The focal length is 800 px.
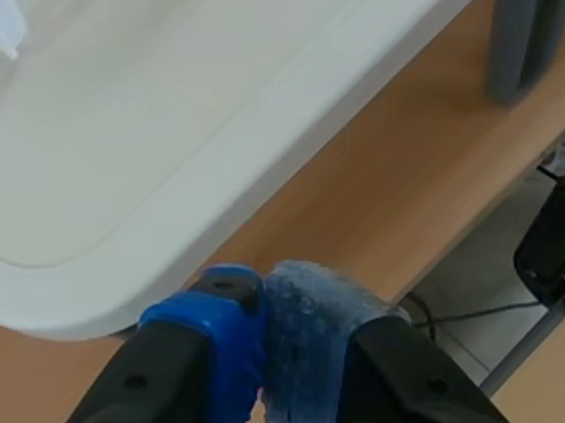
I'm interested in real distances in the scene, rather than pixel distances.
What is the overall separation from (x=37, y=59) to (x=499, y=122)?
0.286m

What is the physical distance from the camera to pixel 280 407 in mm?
125

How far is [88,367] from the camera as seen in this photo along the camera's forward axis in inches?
19.30

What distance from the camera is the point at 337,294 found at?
0.117 meters

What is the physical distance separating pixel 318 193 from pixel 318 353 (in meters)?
0.380

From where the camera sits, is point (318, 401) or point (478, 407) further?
point (318, 401)

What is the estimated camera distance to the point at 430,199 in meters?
0.481

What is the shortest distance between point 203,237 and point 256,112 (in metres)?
0.047

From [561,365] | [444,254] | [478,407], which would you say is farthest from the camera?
[444,254]

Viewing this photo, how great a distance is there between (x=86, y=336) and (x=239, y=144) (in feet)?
0.294

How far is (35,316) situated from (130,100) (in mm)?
86

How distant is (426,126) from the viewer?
1.613 feet

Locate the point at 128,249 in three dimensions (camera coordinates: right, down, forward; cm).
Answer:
(-5.4, 1.4, 27.6)

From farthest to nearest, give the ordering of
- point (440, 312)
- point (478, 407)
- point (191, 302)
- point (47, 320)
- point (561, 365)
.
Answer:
point (440, 312)
point (561, 365)
point (47, 320)
point (191, 302)
point (478, 407)

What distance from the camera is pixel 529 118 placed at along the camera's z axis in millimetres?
483

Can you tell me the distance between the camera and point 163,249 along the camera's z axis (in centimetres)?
27.5

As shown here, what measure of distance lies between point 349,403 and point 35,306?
19.4 centimetres

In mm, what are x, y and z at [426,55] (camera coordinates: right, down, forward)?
(85, -93, 503)

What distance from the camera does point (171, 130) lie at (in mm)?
284

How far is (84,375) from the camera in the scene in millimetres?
489

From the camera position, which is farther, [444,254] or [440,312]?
[440,312]

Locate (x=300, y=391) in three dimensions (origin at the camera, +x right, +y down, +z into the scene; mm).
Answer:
(3, 27, 119)

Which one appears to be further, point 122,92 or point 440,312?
point 440,312
